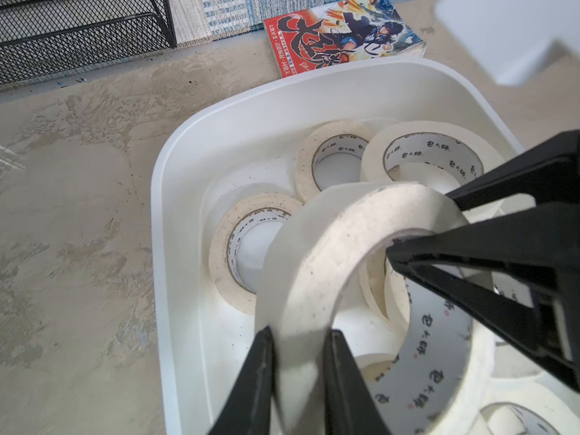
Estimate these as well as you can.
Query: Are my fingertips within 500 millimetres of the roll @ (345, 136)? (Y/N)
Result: Y.
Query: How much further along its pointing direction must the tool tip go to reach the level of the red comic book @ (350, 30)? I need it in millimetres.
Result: About 379 millimetres.
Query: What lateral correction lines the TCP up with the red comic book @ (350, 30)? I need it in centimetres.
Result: Right: 7.1 centimetres.
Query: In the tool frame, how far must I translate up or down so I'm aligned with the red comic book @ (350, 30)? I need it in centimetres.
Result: Up: 12.0 centimetres.
